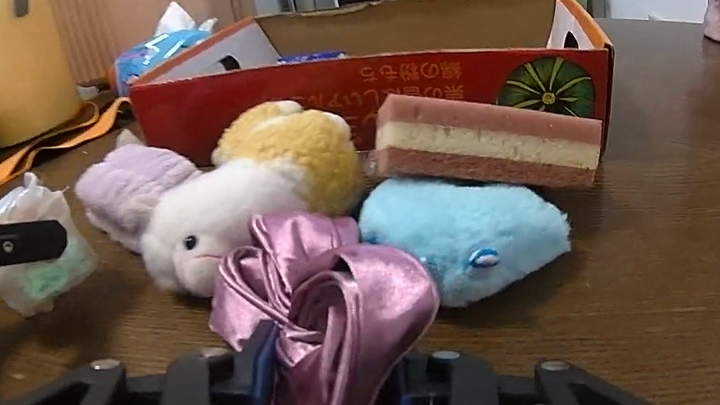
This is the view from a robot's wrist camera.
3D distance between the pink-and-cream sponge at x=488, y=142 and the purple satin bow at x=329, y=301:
11.7 centimetres
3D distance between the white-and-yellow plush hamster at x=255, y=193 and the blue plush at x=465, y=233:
9.2 centimetres
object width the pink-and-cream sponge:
3.2 centimetres
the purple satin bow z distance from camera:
11.9 centimetres
